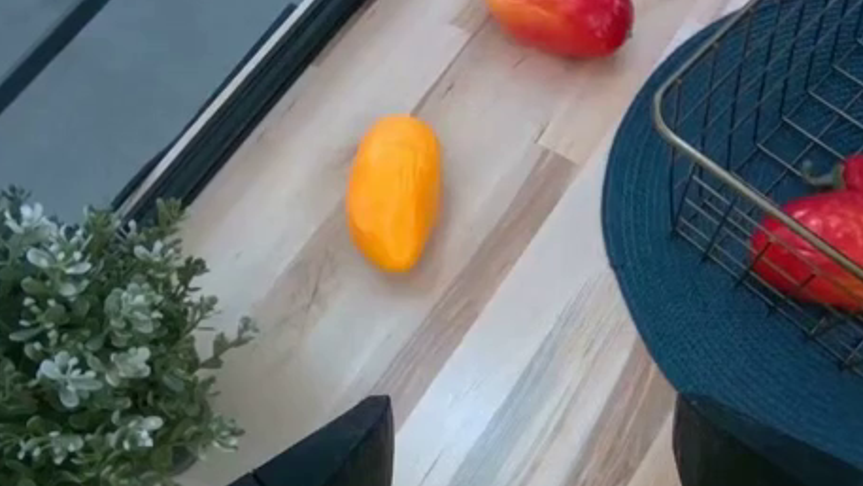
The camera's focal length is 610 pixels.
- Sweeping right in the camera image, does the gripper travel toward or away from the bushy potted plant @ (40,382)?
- Away from.
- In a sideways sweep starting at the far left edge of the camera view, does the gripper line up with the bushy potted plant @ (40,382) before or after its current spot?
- Before.
